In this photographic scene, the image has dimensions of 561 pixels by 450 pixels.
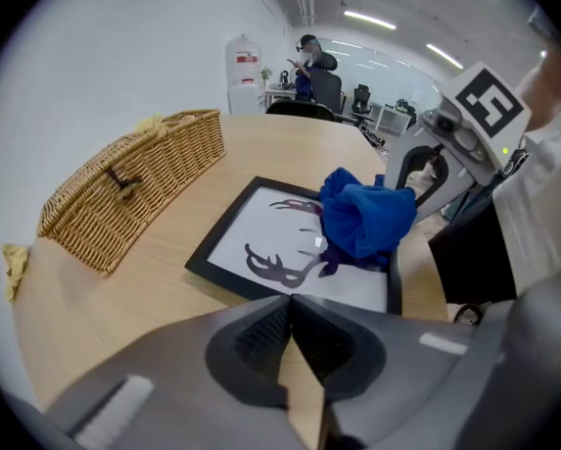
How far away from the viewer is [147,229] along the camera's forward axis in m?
0.159

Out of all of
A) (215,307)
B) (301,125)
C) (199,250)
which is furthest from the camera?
(301,125)

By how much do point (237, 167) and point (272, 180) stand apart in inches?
3.47

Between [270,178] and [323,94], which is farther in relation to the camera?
[323,94]

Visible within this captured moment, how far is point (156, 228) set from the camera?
0.527ft

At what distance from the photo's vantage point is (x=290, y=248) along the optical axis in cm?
14.5

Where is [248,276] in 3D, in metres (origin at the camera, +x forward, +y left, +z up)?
(0.125, 0.029, -0.046)

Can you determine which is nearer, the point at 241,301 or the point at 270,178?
the point at 241,301

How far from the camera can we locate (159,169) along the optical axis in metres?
0.158

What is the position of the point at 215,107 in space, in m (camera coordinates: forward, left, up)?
(1.014, 0.557, 1.008)

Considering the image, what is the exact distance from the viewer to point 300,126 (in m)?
0.421

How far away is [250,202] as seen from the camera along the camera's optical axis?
7.25 inches

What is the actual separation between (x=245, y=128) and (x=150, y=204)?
0.355 metres

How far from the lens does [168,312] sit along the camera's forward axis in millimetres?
105

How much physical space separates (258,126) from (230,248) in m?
0.422

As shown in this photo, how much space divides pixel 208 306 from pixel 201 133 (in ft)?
0.813

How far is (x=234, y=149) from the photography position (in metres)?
0.297

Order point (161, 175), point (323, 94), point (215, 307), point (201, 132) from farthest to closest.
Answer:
point (323, 94) > point (201, 132) > point (161, 175) > point (215, 307)

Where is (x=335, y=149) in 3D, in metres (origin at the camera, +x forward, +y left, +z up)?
(0.321, -0.131, 0.183)

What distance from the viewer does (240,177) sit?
229mm

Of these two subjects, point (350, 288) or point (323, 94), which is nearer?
point (350, 288)

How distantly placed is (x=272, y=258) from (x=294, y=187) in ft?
0.352

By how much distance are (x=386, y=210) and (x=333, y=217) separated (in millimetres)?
50
